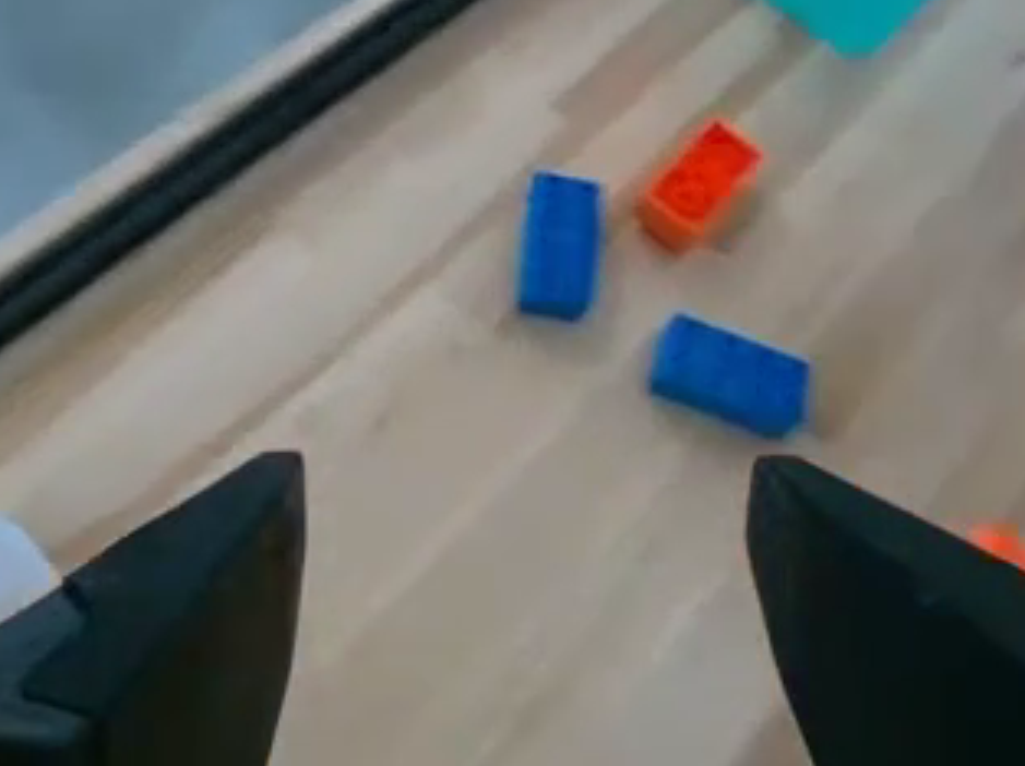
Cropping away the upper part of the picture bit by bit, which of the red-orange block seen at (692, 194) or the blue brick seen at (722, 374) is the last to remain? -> The blue brick
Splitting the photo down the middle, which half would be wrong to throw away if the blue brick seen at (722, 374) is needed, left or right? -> Right
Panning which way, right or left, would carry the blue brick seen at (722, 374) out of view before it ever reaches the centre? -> Left
